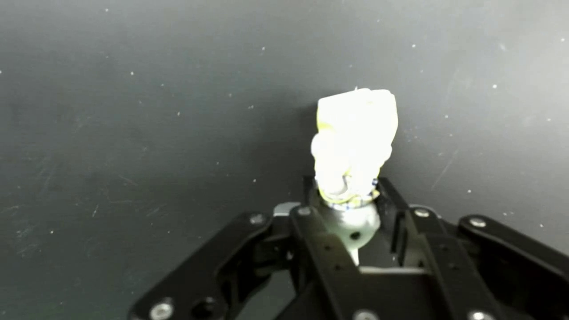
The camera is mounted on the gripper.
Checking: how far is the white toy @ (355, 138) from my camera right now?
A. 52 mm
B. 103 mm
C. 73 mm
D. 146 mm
D

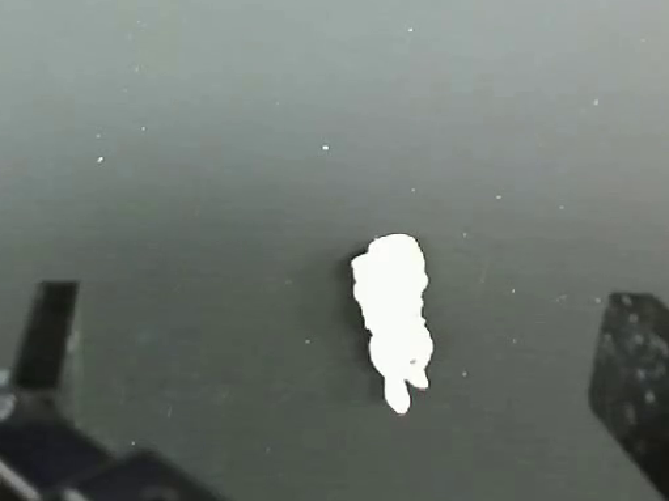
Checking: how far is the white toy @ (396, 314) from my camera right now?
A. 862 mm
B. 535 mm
B

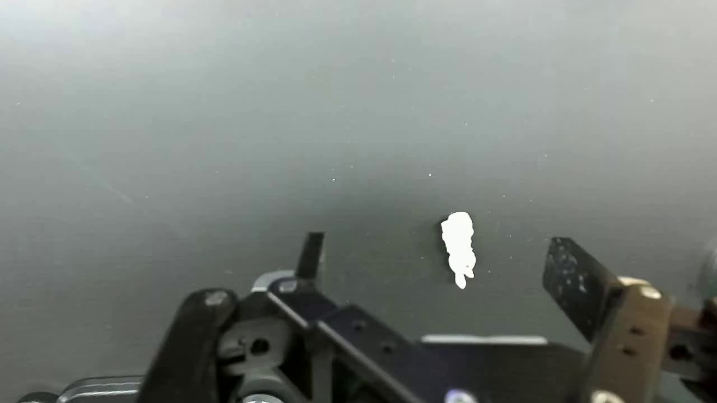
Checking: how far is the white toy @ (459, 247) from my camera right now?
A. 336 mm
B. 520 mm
B

